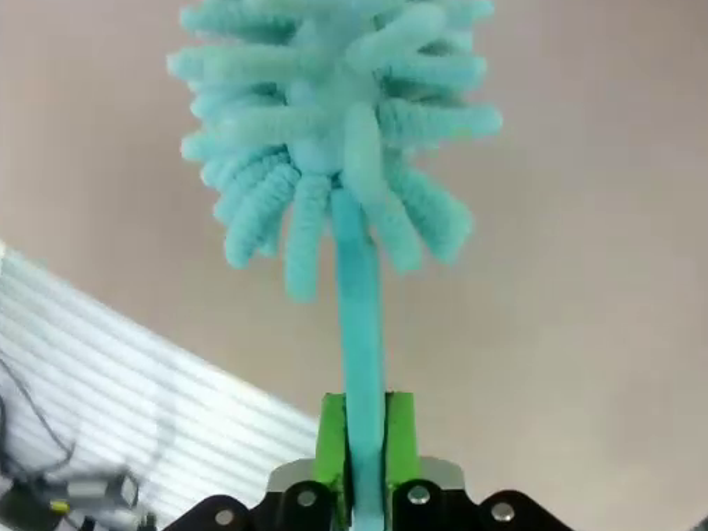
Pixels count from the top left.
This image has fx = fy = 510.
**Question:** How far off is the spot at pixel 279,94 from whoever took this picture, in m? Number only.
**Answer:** 0.102

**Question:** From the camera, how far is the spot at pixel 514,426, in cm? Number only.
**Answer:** 38.2

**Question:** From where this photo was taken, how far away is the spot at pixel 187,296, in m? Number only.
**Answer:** 0.323

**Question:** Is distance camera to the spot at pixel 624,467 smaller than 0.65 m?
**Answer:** Yes.

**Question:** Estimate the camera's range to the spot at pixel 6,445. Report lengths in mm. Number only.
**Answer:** 578

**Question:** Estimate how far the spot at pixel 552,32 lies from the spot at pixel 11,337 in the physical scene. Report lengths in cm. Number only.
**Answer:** 61.7

